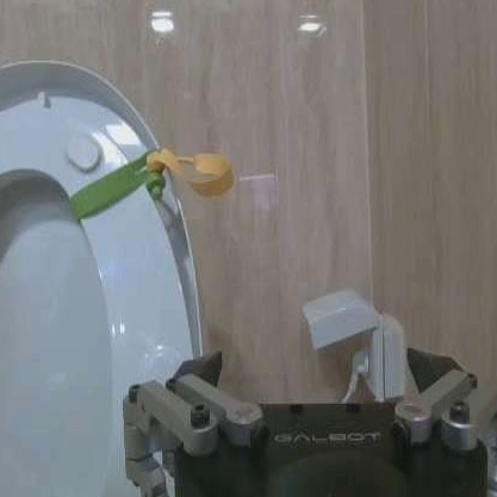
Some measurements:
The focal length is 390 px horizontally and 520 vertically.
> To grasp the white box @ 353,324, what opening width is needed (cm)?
approximately 8.0 centimeters
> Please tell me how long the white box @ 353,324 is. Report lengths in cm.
approximately 11.3 centimeters
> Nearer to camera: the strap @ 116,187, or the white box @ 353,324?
the strap
